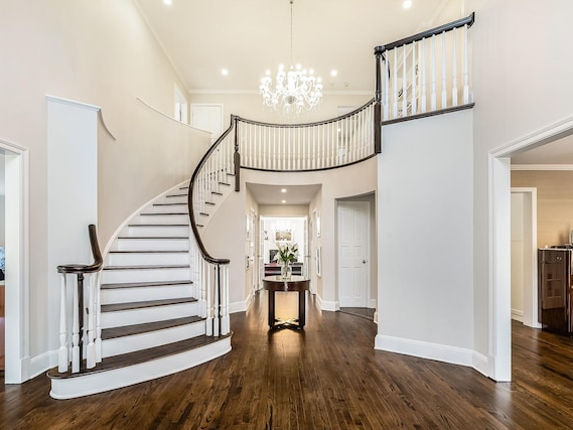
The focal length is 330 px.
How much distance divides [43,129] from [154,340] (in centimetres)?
238

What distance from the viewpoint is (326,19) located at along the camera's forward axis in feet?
18.5

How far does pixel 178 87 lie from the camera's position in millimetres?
7708

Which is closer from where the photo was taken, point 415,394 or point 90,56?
point 415,394

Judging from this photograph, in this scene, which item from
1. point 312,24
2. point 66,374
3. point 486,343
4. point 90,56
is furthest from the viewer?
point 312,24

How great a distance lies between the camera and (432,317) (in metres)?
3.70

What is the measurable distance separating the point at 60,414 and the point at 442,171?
4.18 m

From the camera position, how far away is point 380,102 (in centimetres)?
408

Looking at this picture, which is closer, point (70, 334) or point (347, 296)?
point (70, 334)

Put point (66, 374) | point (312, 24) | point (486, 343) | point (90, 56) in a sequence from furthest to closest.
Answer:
point (312, 24), point (90, 56), point (486, 343), point (66, 374)

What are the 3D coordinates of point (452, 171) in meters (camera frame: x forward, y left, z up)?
(3.63, -1.85, 0.48)

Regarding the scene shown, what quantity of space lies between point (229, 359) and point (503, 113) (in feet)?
12.3

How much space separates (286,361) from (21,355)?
2508 millimetres

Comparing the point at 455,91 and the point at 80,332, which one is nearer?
the point at 80,332

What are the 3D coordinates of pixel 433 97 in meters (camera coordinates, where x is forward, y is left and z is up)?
(3.70, -1.67, 1.34)

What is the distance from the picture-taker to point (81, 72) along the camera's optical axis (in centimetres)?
385

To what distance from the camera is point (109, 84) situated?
455 centimetres

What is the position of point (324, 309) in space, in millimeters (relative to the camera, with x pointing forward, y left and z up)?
(6264, -736, -1813)

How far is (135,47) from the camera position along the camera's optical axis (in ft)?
17.9

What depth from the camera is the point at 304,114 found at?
28.1ft

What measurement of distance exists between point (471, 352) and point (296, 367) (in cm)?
187

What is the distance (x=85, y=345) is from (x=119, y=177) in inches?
104

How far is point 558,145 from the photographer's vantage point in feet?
12.8
